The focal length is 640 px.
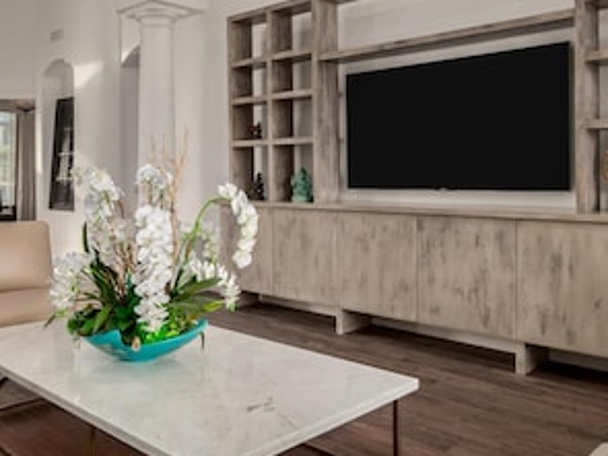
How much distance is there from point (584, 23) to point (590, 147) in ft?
2.11

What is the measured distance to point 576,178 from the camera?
12.1ft

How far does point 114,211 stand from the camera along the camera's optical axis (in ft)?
7.34

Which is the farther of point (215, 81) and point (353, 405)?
point (215, 81)

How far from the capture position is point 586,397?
11.5ft

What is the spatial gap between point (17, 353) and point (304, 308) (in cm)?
307

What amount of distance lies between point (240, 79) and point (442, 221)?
2.15m

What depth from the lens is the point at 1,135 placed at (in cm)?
952

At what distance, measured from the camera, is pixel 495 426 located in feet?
10.1

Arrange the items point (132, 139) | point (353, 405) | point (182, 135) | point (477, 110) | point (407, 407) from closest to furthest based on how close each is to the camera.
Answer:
point (353, 405)
point (407, 407)
point (477, 110)
point (182, 135)
point (132, 139)

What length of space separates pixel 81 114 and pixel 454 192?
14.7 feet

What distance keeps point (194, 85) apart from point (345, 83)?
1.50 meters

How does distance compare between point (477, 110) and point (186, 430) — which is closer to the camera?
point (186, 430)

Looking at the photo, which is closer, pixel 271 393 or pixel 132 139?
pixel 271 393

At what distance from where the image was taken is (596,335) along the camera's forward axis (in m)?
3.51

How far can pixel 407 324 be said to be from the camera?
15.3ft

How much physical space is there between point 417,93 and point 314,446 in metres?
2.51

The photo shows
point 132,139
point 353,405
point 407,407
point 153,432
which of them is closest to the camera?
point 153,432

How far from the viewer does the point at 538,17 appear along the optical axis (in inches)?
147

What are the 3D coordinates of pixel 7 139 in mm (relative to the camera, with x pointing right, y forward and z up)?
(-4758, 9625, 1413)

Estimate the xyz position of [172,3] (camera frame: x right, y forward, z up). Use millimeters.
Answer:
(-1132, 5278, 1927)

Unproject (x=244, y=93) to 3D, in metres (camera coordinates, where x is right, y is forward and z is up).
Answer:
(-0.51, 5.23, 1.11)

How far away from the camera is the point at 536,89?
12.8ft
